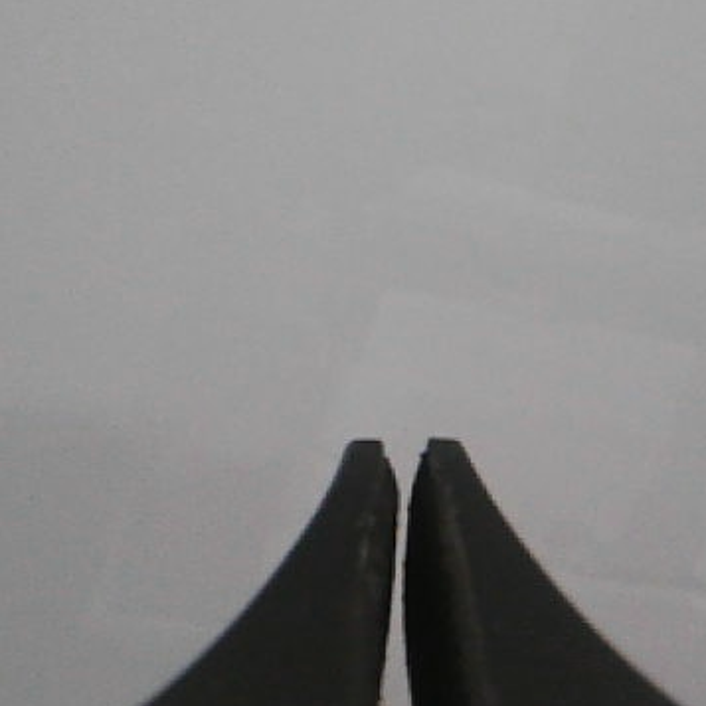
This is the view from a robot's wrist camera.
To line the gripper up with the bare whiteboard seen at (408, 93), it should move 0.002 m right and 0.030 m up.
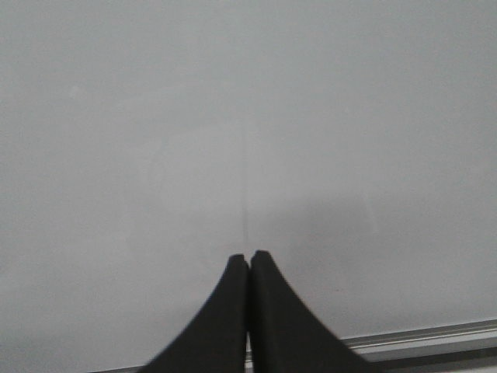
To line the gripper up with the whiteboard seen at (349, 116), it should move 0.051 m right and 0.032 m up.
